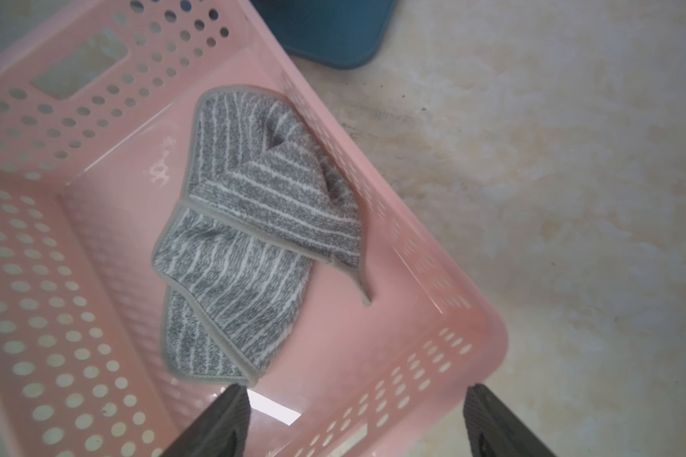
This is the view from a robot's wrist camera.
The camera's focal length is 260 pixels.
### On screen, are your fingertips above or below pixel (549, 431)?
above

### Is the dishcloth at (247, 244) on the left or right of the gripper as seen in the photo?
left

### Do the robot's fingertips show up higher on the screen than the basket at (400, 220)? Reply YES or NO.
NO

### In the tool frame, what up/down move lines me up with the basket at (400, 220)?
up: 0.029 m

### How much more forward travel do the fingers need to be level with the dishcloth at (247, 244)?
0.120 m

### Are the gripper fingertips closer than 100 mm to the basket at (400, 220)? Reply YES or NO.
YES

